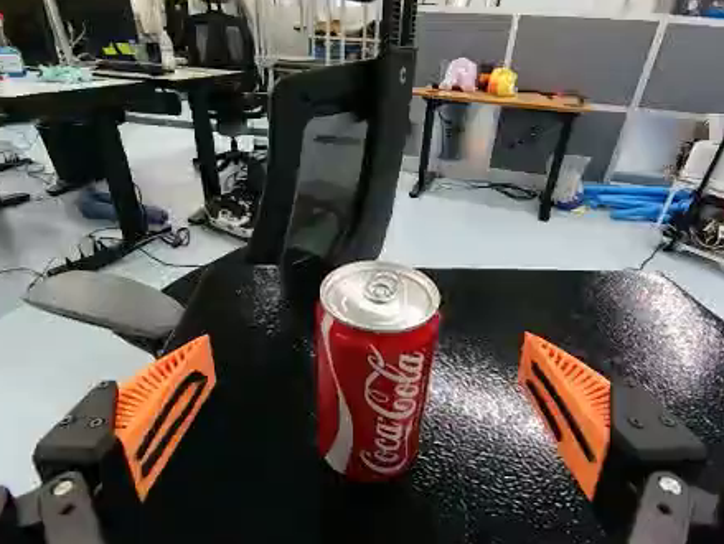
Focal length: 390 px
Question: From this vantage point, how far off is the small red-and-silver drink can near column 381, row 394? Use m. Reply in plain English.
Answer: The range from the camera to the small red-and-silver drink can near column 381, row 394 is 0.188 m.

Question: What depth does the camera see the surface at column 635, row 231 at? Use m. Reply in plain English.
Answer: From where the picture was taken, the surface at column 635, row 231 is about 2.483 m away.

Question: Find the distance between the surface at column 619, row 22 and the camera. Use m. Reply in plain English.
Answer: The distance between the lens and the surface at column 619, row 22 is 2.297 m.

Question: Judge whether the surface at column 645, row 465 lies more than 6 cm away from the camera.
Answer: yes

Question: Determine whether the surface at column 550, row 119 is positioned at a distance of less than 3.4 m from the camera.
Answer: yes

